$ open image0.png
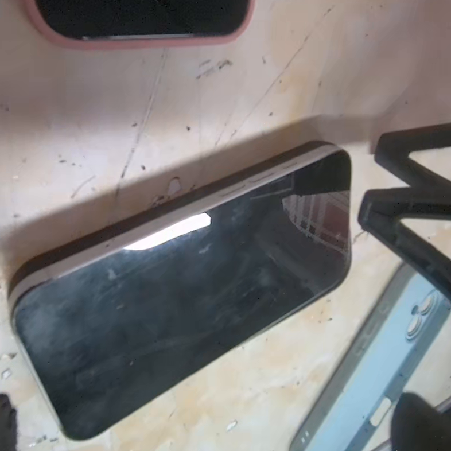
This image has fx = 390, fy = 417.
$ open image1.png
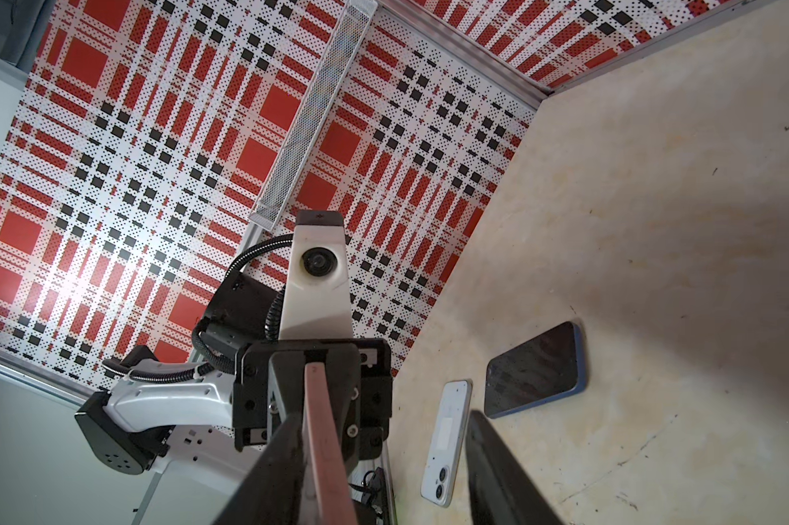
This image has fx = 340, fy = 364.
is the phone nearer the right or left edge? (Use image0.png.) left
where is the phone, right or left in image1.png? right
